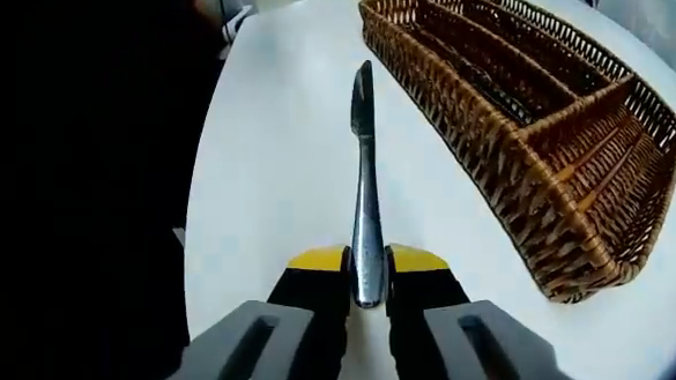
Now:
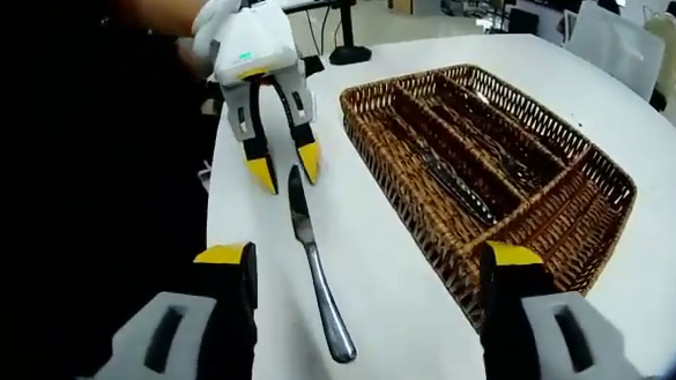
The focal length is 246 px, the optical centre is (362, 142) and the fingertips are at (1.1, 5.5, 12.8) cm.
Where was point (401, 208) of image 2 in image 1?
[429, 108]
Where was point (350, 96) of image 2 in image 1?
[370, 5]
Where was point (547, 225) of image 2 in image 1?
[597, 149]
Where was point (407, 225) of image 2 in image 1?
[436, 127]
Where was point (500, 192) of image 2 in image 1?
[546, 92]
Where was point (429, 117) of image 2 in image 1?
[458, 23]
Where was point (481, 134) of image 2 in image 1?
[516, 44]
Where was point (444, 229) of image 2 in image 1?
[490, 107]
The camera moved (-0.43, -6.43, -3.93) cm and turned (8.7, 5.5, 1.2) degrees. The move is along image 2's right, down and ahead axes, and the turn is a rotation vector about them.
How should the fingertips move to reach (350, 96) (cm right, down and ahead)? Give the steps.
Same point in image 1: (370, 5)
Lens distortion: too large to triangulate
Depth by eye ≈ 33.5 cm
Right of the camera = (x - centre x) * depth / focal length = (350 - 362) * 33.5 / 246 = -1.6 cm
Down from the camera = (y - centre y) * depth / focal length = (96 - 142) * 33.5 / 246 = -6.3 cm
Offset = (right, down, depth) - fingertips = (-1.6, -6.3, 33.5) - (1.1, 5.5, 12.8) = (-2.7, -11.8, 20.7) cm
Would closing now pinch that exact spot? no
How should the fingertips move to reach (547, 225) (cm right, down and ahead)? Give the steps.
Same point in image 1: (597, 149)
Lens distortion: too large to triangulate
Depth by eye ≈ 18.9 cm
Right of the camera ≈ 19.1 cm
Down from the camera ≈ 8.7 cm
Offset = (right, down, depth) - fingertips = (19.1, 8.7, 18.9) - (1.1, 5.5, 12.8) = (18.0, 3.2, 6.1) cm
Would closing now pinch that exact spot? no
